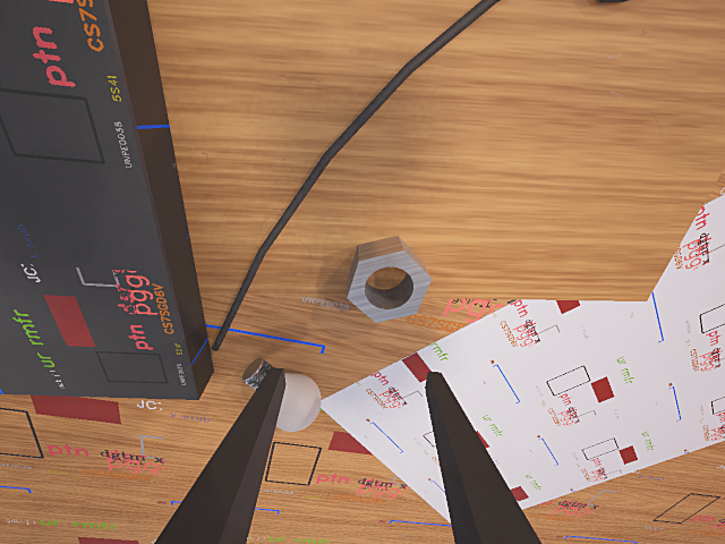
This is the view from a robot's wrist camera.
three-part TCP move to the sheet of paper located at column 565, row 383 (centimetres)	right 13, down 7, forward 6
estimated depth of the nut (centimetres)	14
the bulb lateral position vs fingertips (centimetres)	left 3
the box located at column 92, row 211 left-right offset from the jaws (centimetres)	left 9
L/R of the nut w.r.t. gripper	right
